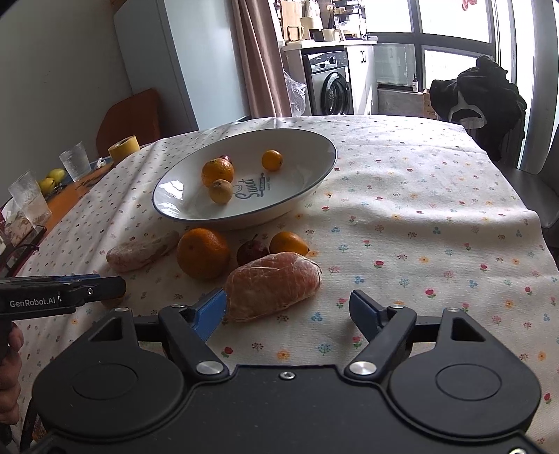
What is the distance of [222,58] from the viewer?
0.965 m

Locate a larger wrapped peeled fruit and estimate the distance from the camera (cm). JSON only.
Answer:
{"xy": [274, 285], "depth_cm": 16.7}

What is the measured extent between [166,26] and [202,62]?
0.245 meters

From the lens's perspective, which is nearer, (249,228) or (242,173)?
(249,228)

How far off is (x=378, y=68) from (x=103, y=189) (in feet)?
9.255

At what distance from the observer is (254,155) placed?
1.108 ft

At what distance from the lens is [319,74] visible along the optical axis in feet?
4.926

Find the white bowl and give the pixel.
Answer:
(307, 189)

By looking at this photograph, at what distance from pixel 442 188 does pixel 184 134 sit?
1.895ft

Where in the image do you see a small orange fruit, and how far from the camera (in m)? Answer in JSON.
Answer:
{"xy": [288, 243], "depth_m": 0.192}

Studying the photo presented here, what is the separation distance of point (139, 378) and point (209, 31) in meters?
1.246

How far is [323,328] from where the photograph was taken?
0.507ft

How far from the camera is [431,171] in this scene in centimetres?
26.7

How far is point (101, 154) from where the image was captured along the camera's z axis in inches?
41.36

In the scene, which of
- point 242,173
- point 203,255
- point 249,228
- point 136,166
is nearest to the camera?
point 203,255

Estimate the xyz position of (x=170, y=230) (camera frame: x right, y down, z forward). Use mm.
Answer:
(-125, 0, 260)

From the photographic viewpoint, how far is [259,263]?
17.5cm

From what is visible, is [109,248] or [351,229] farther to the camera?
[109,248]

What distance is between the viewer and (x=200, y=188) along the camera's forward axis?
30.6cm

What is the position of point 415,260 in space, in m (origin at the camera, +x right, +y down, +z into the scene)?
(0.097, 0.023, 0.180)

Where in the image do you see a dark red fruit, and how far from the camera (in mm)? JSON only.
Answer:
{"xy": [252, 252], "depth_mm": 192}
